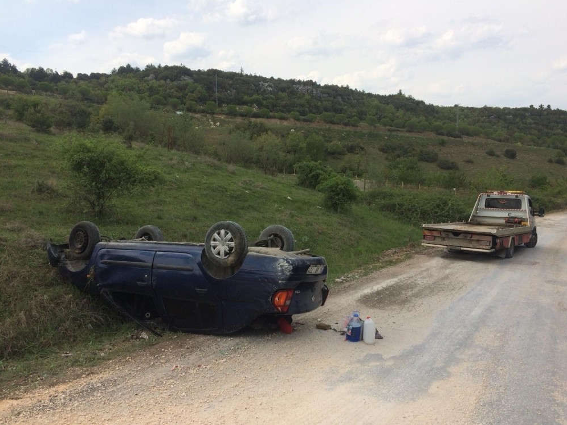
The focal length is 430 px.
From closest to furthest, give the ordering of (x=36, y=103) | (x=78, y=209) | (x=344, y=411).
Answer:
(x=344, y=411) < (x=78, y=209) < (x=36, y=103)

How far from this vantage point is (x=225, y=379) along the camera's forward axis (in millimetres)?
4460

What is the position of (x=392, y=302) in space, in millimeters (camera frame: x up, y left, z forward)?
(-1677, -2015, 8044)

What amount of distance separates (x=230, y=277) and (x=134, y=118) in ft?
96.8

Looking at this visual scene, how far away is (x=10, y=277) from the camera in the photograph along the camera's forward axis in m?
6.38

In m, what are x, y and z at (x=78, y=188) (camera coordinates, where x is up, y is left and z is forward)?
(0.60, 5.16, 10.95)

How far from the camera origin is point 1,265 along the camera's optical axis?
6534 mm

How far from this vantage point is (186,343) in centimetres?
541

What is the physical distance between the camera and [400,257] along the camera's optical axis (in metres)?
13.8

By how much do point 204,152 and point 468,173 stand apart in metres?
42.4

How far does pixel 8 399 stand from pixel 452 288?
26.8 feet

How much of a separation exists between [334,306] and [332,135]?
6831cm

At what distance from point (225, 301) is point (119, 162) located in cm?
715

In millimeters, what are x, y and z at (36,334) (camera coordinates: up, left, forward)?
(-1604, 3246, 5720)

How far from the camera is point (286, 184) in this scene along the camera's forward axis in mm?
25251

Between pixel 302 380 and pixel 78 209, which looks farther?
pixel 78 209

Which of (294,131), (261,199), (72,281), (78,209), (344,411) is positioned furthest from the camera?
(294,131)

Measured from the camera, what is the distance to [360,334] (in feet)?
18.8

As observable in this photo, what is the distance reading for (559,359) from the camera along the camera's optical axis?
5.28 m

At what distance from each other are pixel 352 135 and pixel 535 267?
6699cm

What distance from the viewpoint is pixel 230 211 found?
49.6 ft

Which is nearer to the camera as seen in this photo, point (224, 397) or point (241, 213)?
point (224, 397)

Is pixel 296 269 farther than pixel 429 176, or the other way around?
pixel 429 176
